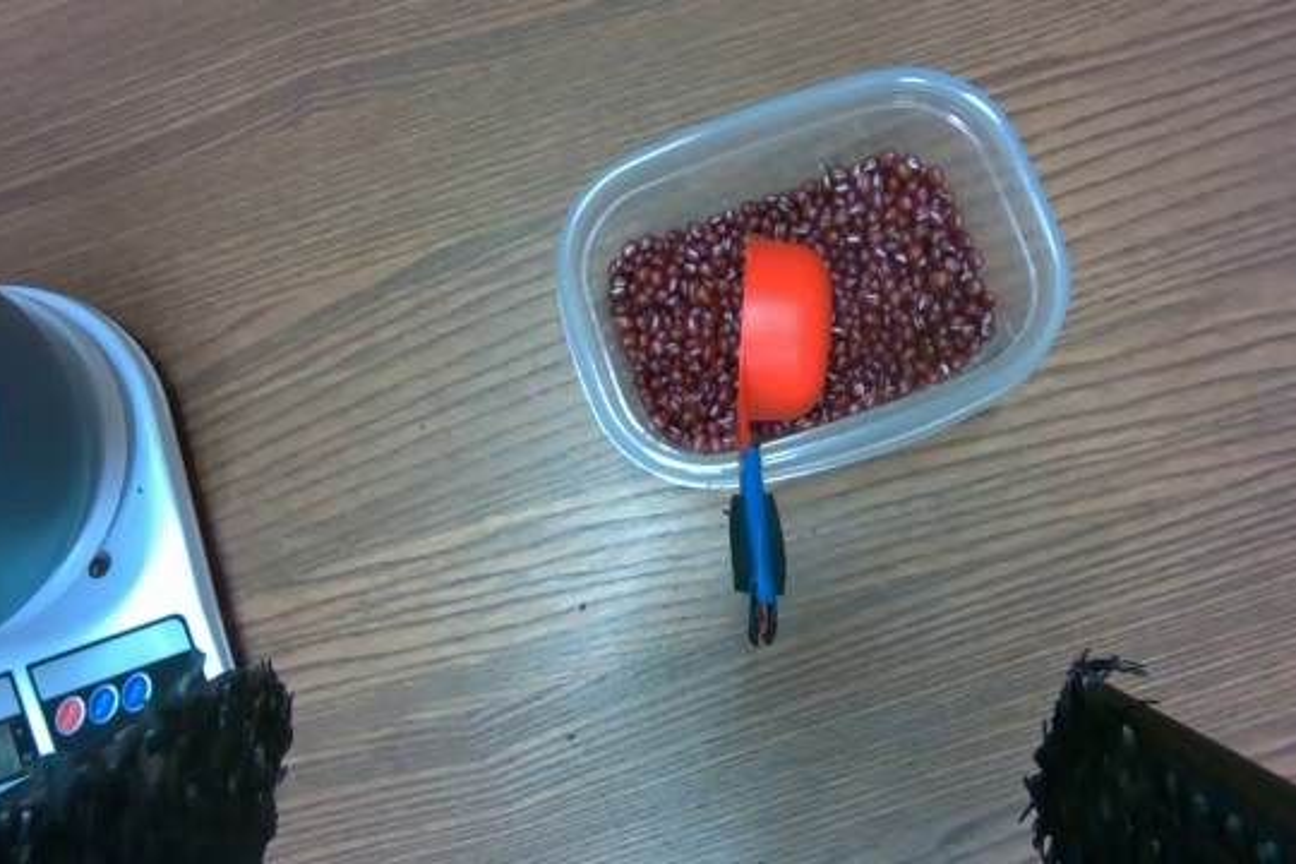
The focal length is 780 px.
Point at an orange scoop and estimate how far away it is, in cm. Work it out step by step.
Location: (786, 303)
Opposite edges: (781, 418), (791, 243)
Size in pixels = √((791 - 781)² + (418 - 243)²) = 175 px
Actual size ≈ 5.8 cm
Depth = focal length × actual size / size in pixels = 780 × 5.8 / 175 = 25.9 cm
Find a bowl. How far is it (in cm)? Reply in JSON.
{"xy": [742, 157], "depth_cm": 27.1}
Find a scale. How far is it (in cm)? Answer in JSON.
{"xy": [44, 687], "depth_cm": 30.6}
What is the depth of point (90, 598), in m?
0.31
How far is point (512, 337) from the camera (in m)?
0.33
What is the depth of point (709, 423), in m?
0.29
